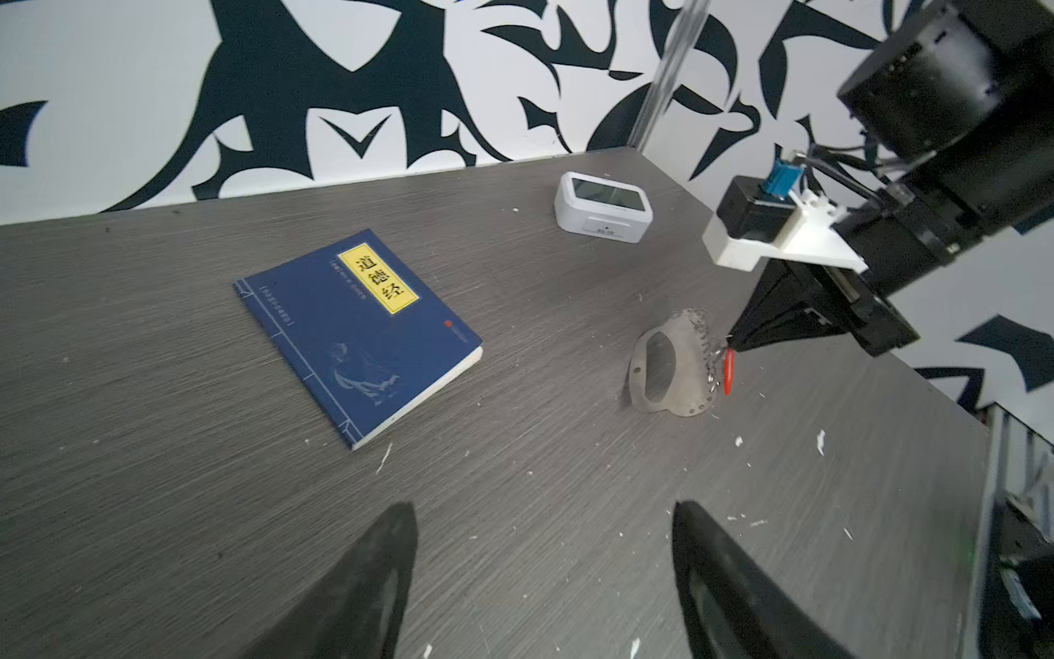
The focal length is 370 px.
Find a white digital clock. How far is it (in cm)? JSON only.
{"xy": [605, 209], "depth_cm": 51.1}
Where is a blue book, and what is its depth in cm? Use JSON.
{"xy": [371, 339], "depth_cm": 32.3}
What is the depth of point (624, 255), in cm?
53.3
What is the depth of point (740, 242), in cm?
22.5
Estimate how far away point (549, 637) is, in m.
0.238
